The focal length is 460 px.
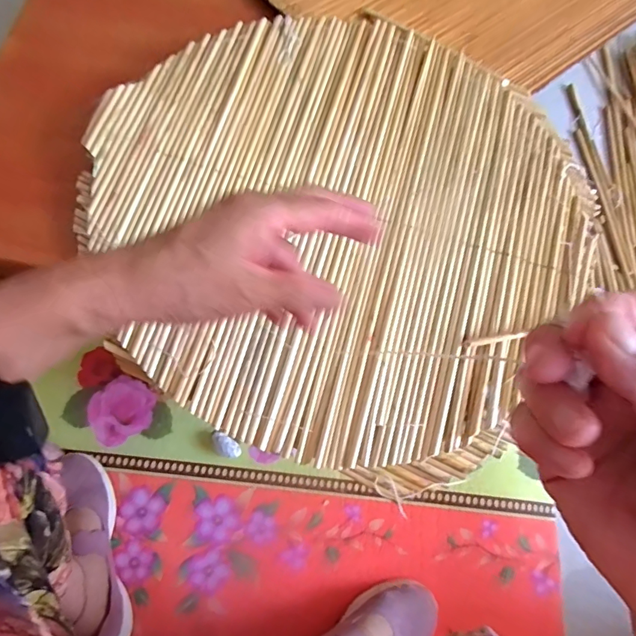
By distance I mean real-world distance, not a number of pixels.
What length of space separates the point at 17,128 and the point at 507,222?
0.604 meters

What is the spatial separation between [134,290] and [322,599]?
56.6 cm

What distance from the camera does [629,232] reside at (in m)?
0.890

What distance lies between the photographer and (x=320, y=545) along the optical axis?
2.082ft

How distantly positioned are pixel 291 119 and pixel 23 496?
0.492 m

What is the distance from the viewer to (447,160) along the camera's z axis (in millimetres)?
584

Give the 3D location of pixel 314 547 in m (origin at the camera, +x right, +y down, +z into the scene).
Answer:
(-0.007, 0.321, 0.633)

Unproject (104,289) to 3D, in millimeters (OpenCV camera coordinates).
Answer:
(-107, -14, 222)

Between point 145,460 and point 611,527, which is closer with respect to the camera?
point 611,527

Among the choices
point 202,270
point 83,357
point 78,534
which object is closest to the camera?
point 202,270

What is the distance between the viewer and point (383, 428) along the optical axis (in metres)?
0.474

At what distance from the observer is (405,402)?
19.14 inches

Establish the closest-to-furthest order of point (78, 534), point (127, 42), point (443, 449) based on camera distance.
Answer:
point (443, 449) → point (78, 534) → point (127, 42)

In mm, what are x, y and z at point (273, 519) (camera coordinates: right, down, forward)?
(-65, 287, 639)

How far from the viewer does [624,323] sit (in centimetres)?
16.6

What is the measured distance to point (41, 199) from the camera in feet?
1.679

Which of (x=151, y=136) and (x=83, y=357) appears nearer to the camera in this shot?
(x=151, y=136)

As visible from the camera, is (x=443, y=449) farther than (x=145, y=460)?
No

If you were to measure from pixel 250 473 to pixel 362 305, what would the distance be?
0.315 meters

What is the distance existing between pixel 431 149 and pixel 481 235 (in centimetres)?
12.5

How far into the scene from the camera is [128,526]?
60.2 cm

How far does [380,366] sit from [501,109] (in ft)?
1.215

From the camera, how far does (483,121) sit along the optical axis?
0.607m
